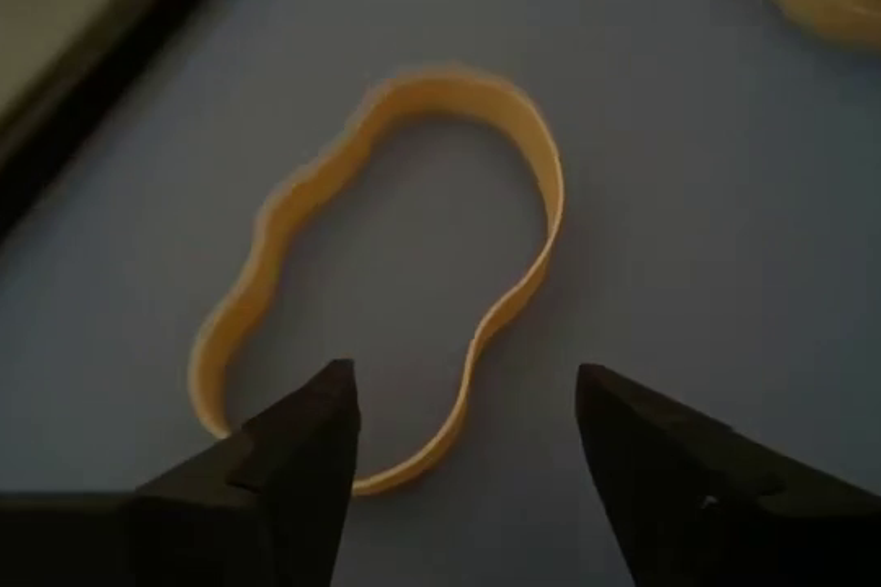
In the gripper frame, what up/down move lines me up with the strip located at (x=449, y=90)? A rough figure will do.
6 centimetres up
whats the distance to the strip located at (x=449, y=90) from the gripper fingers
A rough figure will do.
12 centimetres
